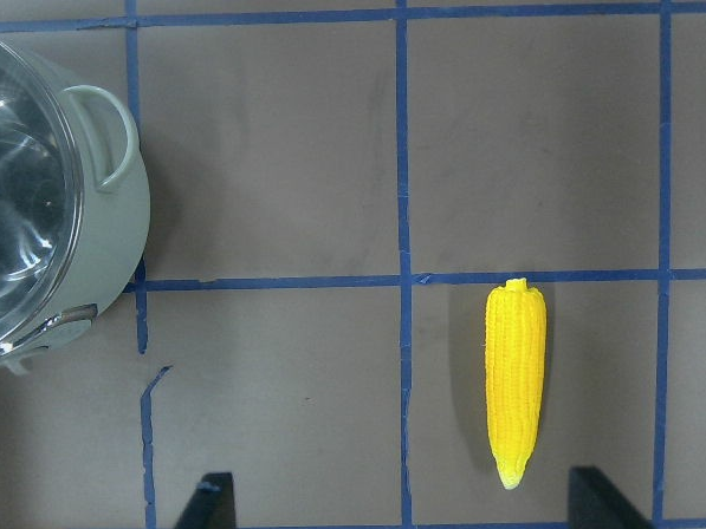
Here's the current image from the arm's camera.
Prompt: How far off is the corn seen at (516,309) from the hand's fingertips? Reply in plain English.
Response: Right now, the corn seen at (516,309) is 32.5 cm from the gripper tips.

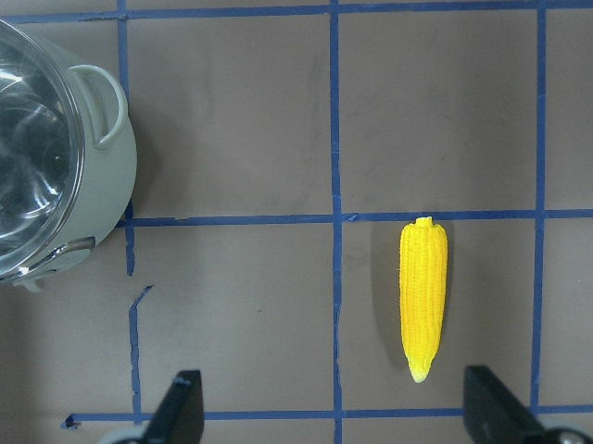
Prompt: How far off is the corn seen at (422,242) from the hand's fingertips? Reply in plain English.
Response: Right now, the corn seen at (422,242) is 32.4 cm from the gripper tips.

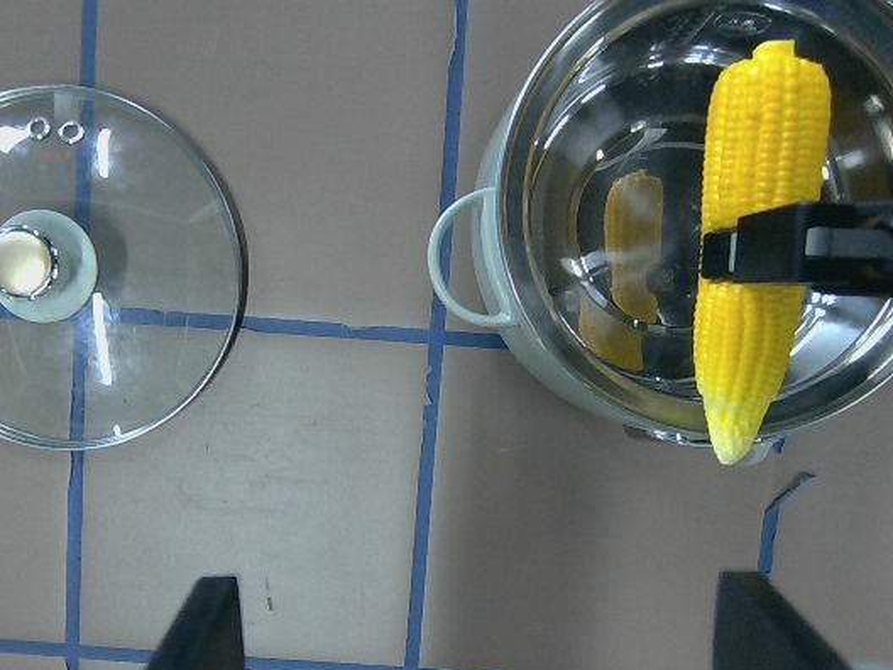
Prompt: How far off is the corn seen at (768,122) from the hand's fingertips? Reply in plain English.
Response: Right now, the corn seen at (768,122) is 26.4 cm from the gripper tips.

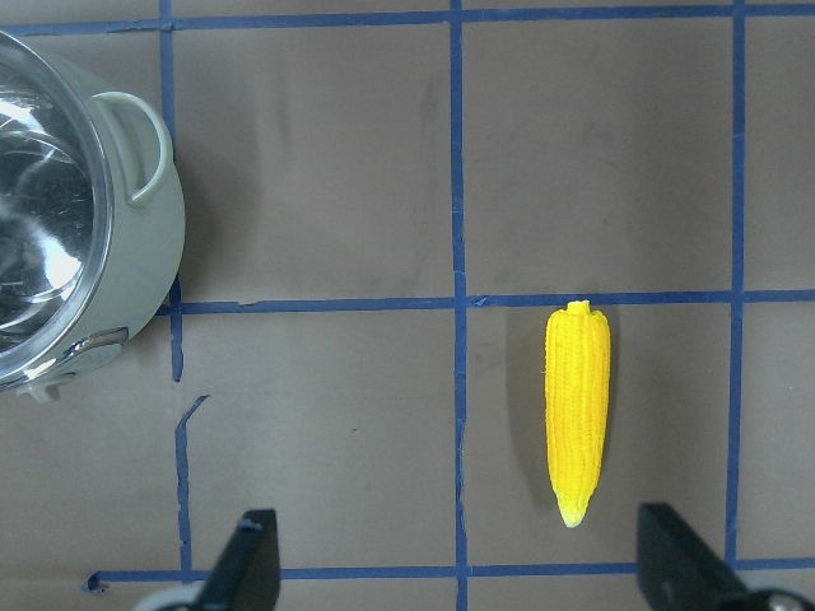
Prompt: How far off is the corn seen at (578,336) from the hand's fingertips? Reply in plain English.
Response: Right now, the corn seen at (578,336) is 32.6 cm from the gripper tips.

